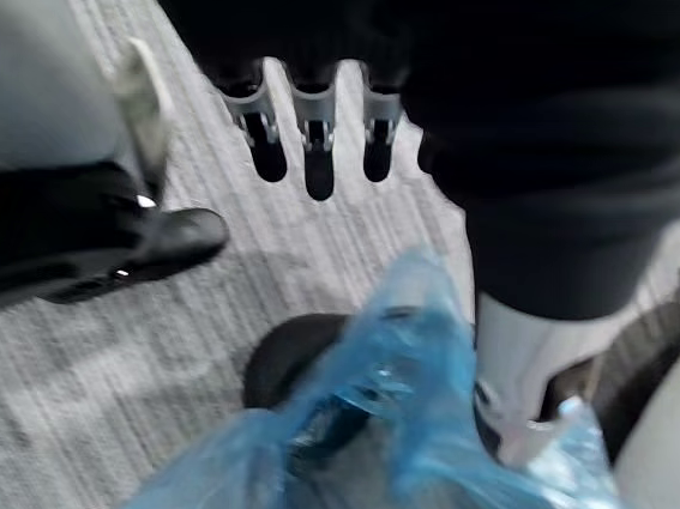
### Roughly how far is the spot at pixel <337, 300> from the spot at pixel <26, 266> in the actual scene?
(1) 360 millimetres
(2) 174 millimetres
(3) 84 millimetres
1

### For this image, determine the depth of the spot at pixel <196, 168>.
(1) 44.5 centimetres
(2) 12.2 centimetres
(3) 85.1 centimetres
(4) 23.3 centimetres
1

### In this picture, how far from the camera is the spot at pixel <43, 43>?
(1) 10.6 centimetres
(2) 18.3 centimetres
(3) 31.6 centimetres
1

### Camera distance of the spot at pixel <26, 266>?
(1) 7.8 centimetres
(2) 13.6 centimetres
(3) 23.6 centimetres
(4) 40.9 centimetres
2

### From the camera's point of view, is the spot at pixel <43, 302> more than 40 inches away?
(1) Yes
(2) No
2

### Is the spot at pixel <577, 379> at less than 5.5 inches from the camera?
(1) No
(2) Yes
2

